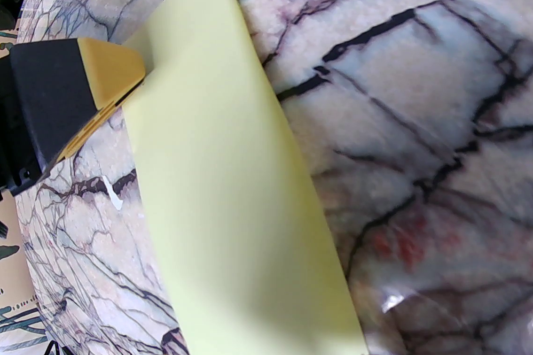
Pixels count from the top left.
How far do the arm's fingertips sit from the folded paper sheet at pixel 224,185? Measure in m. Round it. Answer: 0.07
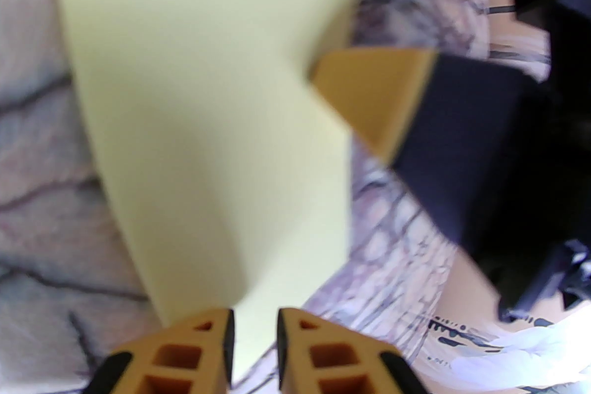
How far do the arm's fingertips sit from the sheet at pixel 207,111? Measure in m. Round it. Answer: 0.06
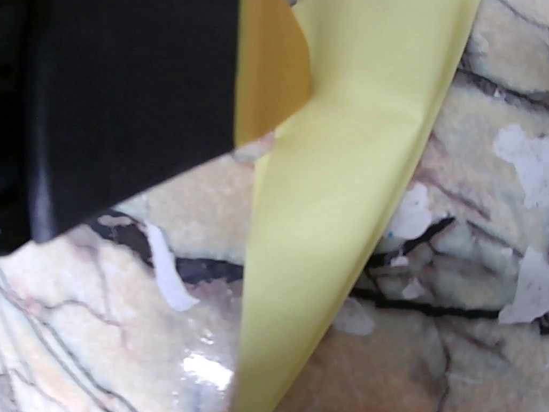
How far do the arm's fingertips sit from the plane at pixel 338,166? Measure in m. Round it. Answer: 0.07
